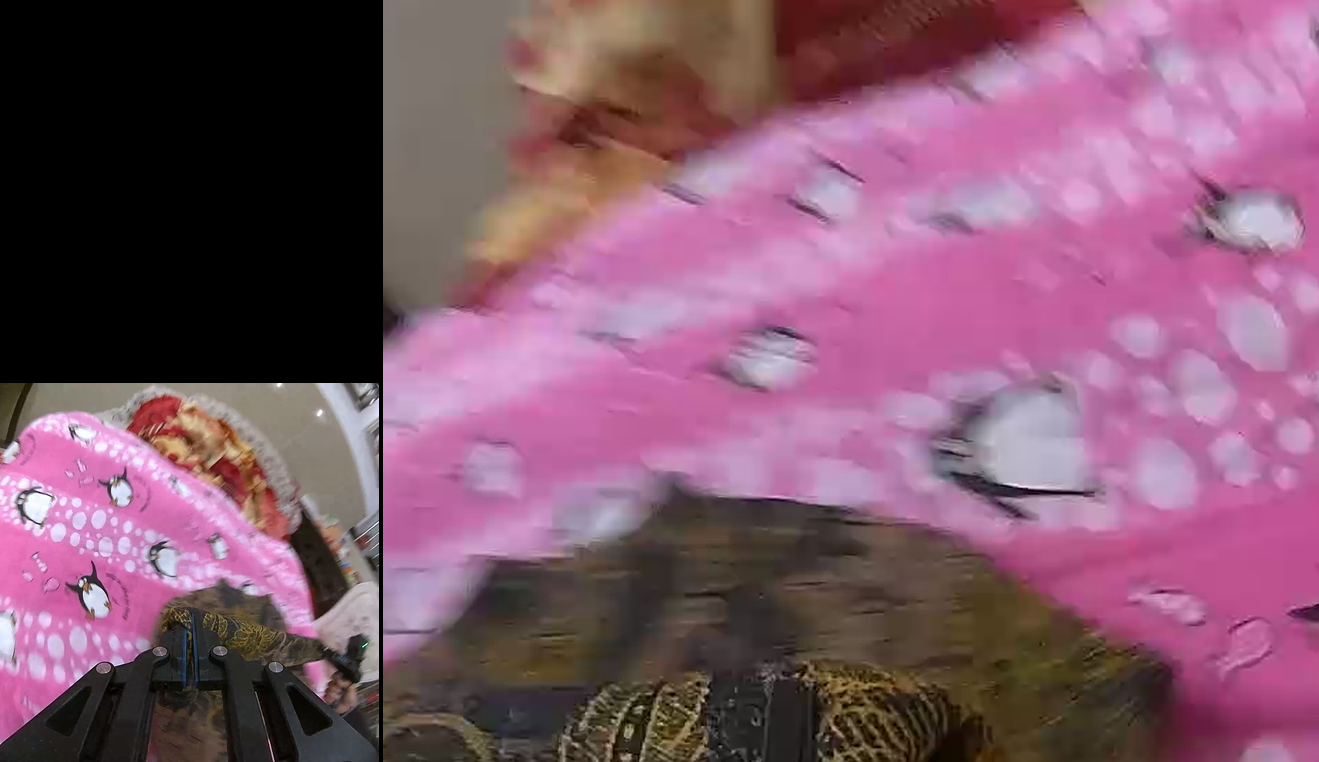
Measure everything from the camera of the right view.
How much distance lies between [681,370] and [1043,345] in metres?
0.165

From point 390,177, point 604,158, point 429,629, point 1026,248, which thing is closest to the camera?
point 1026,248

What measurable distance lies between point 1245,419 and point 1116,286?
6.7 centimetres

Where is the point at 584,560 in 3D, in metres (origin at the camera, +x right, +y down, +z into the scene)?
(-0.110, 0.073, 0.333)

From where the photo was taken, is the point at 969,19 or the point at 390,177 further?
the point at 390,177

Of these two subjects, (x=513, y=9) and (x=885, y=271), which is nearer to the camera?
(x=885, y=271)

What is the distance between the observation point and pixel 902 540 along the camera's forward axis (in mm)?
251

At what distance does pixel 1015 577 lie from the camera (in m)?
0.233

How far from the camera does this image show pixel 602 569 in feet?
1.060

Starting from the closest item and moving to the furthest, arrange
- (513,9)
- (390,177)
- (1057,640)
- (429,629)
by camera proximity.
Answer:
(1057,640), (429,629), (513,9), (390,177)

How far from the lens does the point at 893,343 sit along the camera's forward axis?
12.13 inches

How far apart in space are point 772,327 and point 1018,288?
0.109 meters

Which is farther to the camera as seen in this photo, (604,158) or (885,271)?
(604,158)

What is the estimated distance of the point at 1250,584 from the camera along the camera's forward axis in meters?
0.198

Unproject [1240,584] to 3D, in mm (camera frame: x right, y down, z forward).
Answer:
(101, 50, 200)

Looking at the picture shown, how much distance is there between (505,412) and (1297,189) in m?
0.389

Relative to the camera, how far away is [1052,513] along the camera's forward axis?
0.803ft

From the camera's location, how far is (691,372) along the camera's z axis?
14.23 inches

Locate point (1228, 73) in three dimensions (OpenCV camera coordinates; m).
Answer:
(0.153, -0.128, 0.308)

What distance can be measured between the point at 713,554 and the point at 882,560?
7.0 centimetres

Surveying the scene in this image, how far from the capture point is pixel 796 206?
44.3 centimetres

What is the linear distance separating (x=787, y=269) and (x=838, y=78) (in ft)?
1.286

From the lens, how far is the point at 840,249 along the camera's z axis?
381 mm
